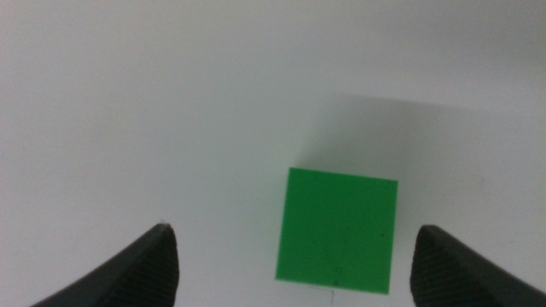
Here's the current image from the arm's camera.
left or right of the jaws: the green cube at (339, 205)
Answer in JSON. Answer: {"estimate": "right"}
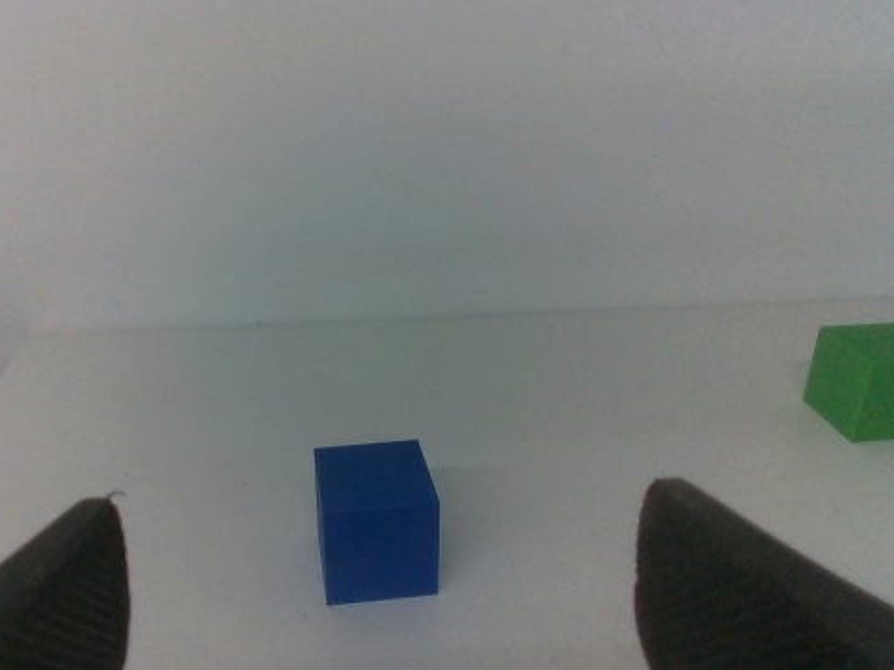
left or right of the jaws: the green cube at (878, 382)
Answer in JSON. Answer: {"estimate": "right"}
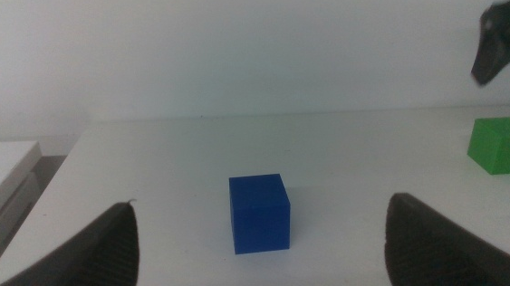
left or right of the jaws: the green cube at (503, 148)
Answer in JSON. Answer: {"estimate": "right"}
